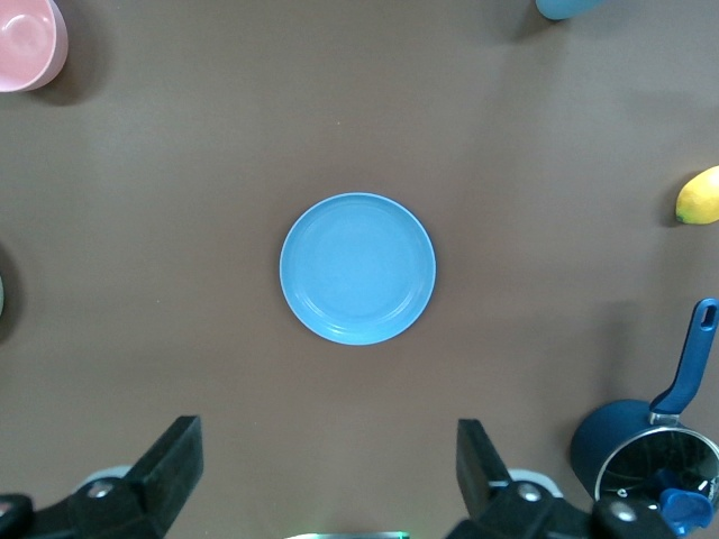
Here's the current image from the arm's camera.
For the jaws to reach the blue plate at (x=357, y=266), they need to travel 0.3 in to the right, 0.7 in up and 16.5 in forward.
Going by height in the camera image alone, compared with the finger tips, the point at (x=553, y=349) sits higher.
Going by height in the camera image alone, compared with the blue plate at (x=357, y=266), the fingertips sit lower.
